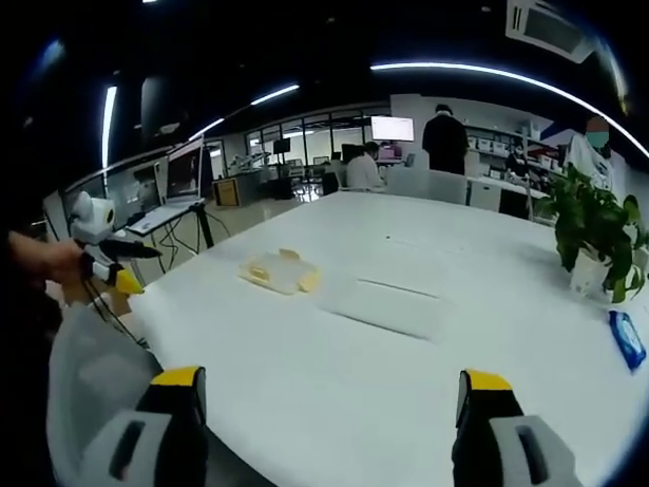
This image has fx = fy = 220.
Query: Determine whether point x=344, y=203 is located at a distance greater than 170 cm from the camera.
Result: No.
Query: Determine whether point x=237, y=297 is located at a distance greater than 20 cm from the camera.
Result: Yes.
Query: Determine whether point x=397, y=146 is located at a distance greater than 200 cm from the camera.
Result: Yes.
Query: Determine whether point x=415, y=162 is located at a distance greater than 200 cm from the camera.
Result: Yes.
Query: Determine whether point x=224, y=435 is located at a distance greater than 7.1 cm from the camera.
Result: Yes.
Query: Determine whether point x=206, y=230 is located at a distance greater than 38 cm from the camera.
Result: Yes.
